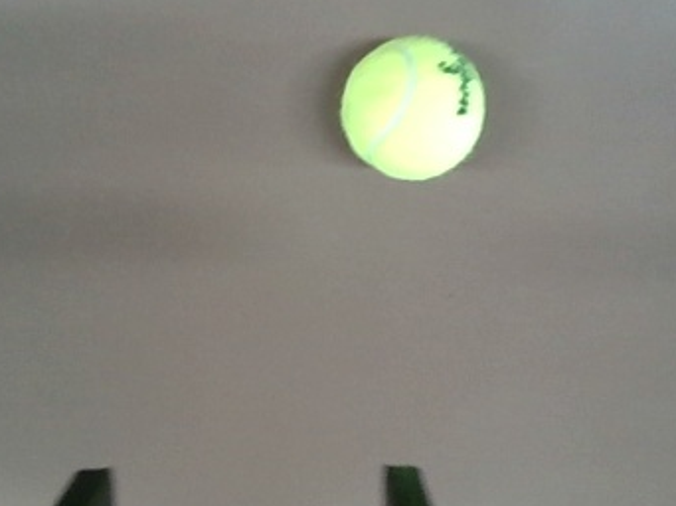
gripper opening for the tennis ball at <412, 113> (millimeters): 67
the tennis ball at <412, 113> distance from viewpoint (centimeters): 35
